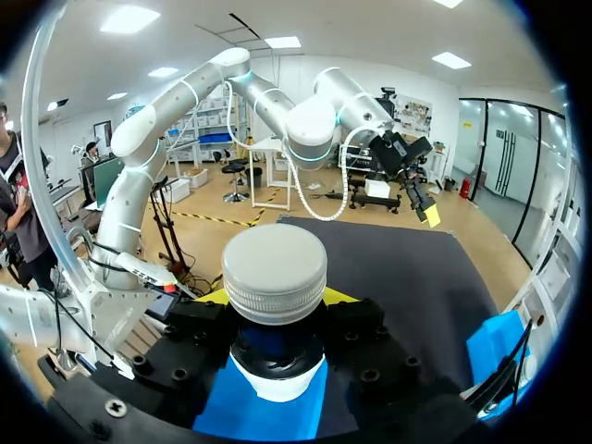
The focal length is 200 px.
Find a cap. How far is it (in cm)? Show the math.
Position in the image: (274, 264)
Endpoints: (224, 274), (326, 274)
Apparent size = 326 − 224 = 102 px
Real size ≈ 4.1 cm
Depth = focal length × real size / apparent size = 200 × 4.1 / 102 = 8.0 cm
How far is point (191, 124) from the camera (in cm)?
373.8
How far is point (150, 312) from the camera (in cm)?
67.7
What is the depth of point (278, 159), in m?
3.314
